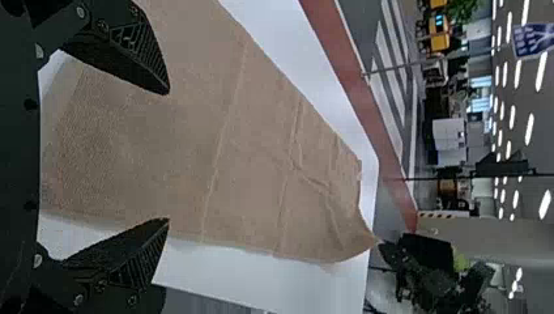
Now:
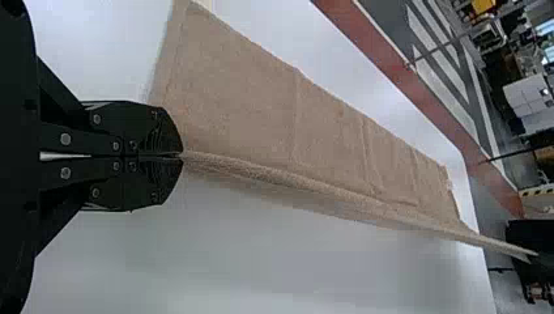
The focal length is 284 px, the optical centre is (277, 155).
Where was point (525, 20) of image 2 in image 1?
[465, 70]
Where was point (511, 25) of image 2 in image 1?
[455, 68]
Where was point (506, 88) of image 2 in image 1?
[435, 122]
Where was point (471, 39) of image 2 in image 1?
[421, 70]
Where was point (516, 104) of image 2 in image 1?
[438, 138]
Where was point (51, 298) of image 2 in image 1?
out of view
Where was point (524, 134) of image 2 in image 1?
[436, 165]
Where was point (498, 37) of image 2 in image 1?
[442, 76]
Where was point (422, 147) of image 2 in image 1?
[347, 142]
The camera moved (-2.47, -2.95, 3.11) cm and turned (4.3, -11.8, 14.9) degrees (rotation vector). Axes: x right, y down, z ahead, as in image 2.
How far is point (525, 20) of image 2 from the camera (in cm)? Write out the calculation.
Match in image 1: (465, 70)
Lens distortion: small
With the camera's turn undone = (465, 70) rotated by (-4.3, 11.8, -14.9) degrees = (524, 21)
Parallax in x = 524 - 525 = -1 px, too small to triangulate
Depth by eye ≈ 767.0 cm
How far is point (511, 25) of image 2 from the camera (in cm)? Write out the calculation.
Match in image 1: (455, 68)
Lens distortion: small
With the camera's turn undone = (455, 68) rotated by (-4.3, 11.8, -14.9) degrees = (510, 23)
Parallax in y = 23 - 25 = -2 px, too small to triangulate
Depth by eye ≈ 760.2 cm
